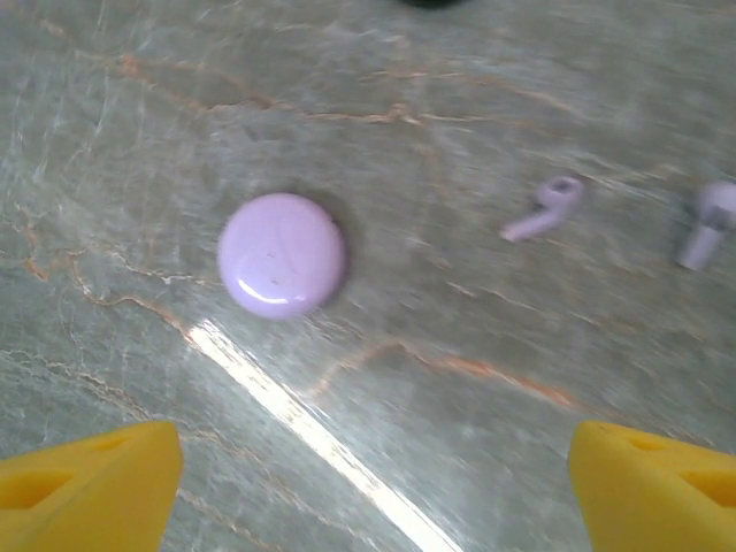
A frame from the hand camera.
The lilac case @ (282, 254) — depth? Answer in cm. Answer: 16.8cm
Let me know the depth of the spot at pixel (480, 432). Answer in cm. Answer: 17.7cm
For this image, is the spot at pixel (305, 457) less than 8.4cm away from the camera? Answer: no
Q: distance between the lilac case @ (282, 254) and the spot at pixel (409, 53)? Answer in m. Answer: 0.097m
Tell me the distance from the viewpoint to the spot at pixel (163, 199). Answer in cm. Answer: 19.6cm
